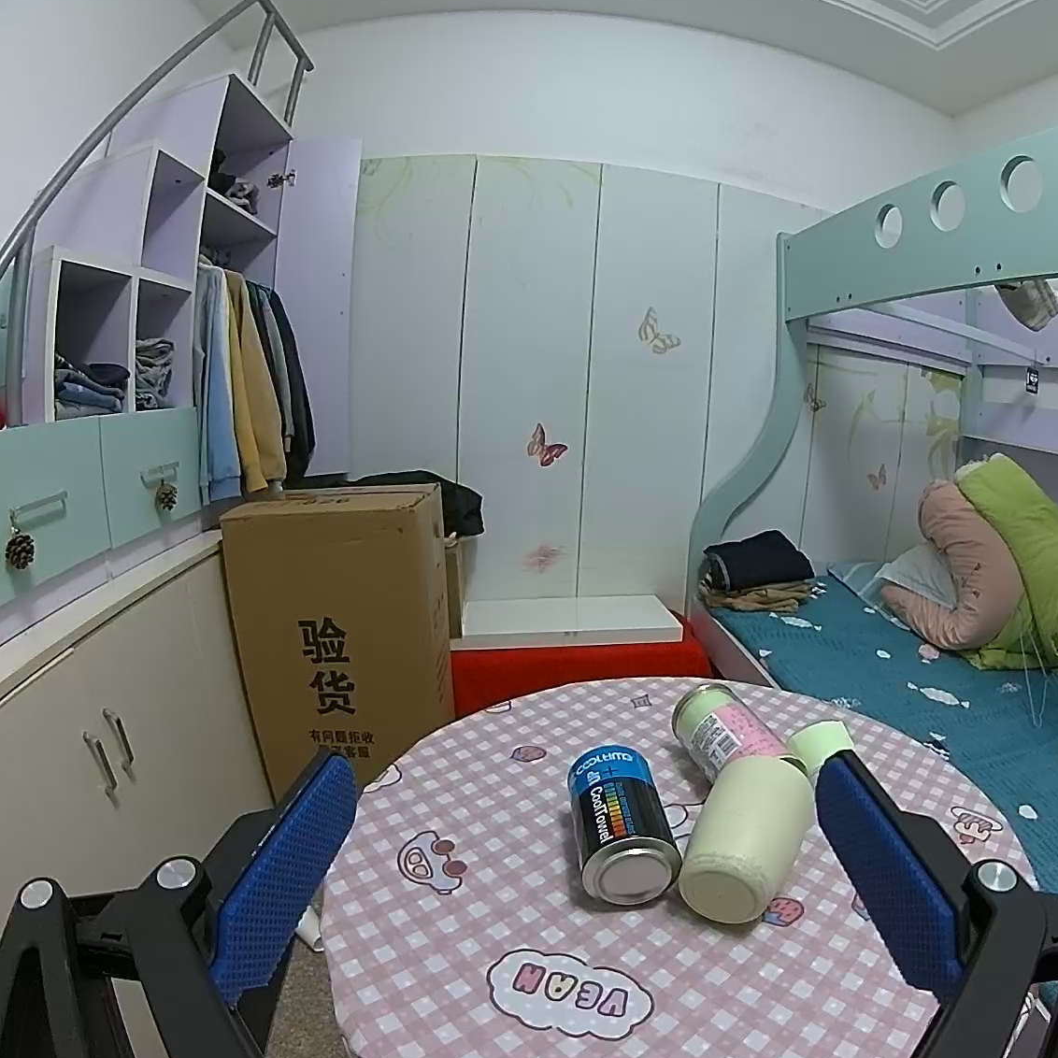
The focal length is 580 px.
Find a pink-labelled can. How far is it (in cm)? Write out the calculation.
Position in the image: (714, 722)
Edges: (705, 773), (759, 719)
Span in the image = √((759 − 705)² + (773 − 719)²) = 76 px
Real span ≈ 6.5 cm
Distance from the camera = focal length × real span ÷ span in the image = 580 × 6.5 ÷ 76 = 49.6 cm
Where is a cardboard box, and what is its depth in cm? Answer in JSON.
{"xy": [335, 579], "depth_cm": 109.6}
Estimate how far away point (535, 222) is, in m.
1.564
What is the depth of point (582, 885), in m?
0.378
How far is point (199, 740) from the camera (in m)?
0.942
